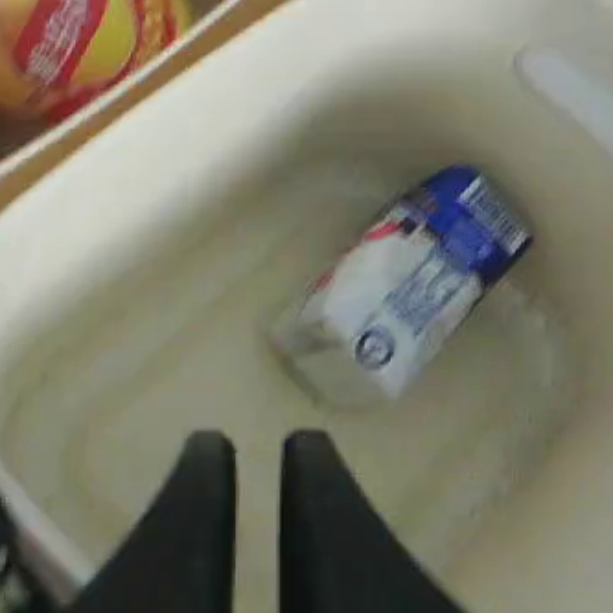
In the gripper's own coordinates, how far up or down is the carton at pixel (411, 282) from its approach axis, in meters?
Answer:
Down by 0.053 meters
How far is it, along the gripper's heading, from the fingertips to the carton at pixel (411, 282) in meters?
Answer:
0.201 meters
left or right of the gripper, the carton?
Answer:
Right
